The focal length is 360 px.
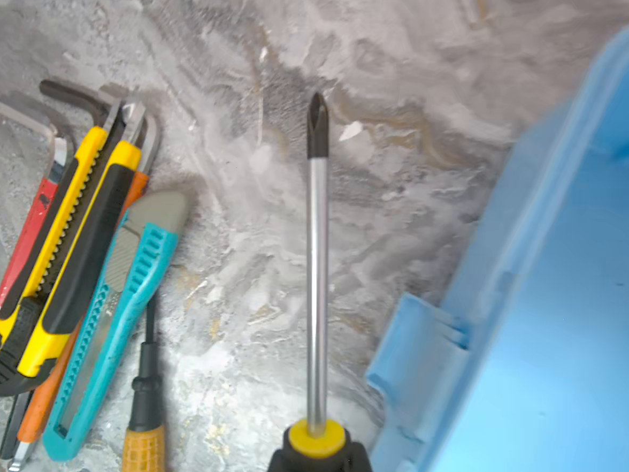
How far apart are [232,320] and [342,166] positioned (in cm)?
10.0

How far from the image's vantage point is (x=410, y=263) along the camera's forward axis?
191 mm

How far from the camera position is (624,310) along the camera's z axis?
7.12 inches

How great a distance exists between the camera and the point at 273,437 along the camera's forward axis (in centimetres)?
19.2

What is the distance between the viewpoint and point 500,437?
181 mm

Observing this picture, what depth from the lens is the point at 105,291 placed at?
0.19 meters

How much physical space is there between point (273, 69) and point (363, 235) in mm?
98

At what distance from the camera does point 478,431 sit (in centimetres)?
18.2

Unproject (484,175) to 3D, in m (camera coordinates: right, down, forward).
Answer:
(0.088, -0.029, 0.192)

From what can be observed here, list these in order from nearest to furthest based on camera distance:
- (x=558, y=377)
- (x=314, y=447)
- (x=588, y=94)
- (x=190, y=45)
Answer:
(x=314, y=447) < (x=588, y=94) < (x=558, y=377) < (x=190, y=45)

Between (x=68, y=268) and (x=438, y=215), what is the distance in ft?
0.63

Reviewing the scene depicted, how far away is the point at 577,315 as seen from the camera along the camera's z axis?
0.18m

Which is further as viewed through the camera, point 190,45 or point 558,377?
point 190,45

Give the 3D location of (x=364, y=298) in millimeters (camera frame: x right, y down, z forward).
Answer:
(26, 32, 192)

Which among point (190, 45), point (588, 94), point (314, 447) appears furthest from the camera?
point (190, 45)

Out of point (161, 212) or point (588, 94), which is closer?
point (588, 94)

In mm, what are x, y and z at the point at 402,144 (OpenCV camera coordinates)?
(46, -45, 195)

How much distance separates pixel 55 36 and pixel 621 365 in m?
0.35

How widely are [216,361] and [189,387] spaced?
2.1 cm

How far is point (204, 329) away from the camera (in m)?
0.20

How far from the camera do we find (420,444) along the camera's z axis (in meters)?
0.12

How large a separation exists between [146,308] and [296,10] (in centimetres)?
17.3

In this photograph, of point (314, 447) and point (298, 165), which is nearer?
point (314, 447)
